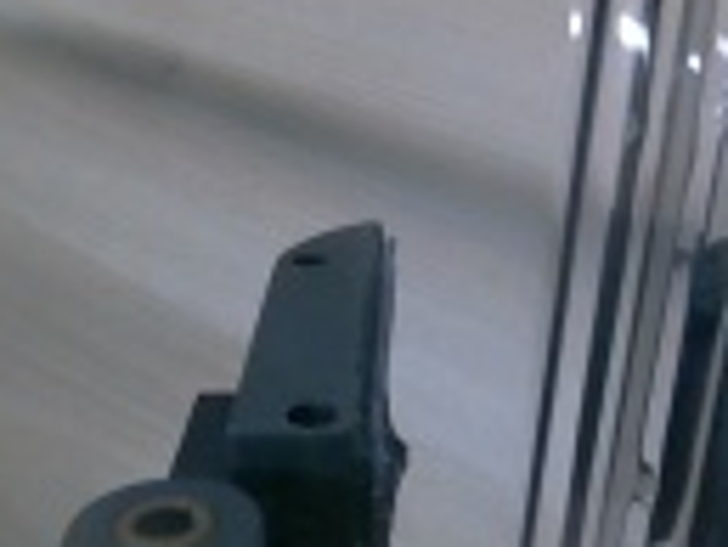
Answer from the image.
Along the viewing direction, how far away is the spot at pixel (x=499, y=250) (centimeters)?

It's about 18.3 centimeters away.

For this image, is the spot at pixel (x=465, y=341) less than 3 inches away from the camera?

no

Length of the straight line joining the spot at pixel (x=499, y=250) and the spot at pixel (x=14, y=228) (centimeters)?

The distance is about 10.6 centimeters.

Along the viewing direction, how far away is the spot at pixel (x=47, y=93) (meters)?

The spot at pixel (x=47, y=93) sits about 0.256 meters away.

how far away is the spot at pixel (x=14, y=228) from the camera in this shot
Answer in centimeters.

The spot at pixel (x=14, y=228) sits about 24.1 centimeters away.

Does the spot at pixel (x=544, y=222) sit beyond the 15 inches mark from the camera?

no

